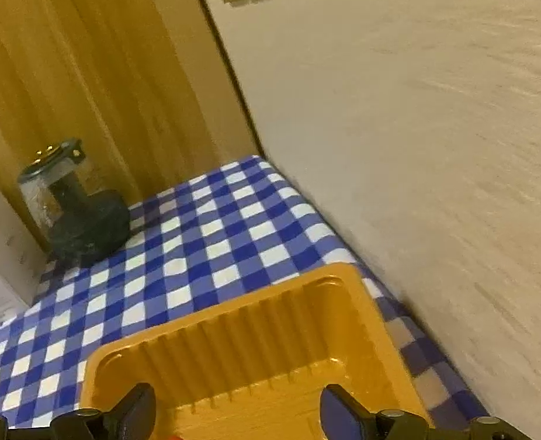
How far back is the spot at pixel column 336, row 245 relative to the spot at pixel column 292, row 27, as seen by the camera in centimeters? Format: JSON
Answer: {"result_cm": 10.2}
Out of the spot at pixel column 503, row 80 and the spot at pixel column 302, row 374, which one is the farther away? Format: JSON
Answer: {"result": "spot at pixel column 302, row 374"}
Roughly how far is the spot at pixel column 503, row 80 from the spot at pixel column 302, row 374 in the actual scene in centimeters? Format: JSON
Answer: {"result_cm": 24.8}
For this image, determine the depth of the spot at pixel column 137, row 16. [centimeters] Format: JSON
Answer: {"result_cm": 55.6}
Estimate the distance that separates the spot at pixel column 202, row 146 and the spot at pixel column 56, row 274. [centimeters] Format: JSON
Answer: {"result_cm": 29.6}
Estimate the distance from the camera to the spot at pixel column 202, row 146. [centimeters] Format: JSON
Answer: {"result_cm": 67.0}
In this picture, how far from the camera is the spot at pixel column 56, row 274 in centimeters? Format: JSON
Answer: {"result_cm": 58.7}
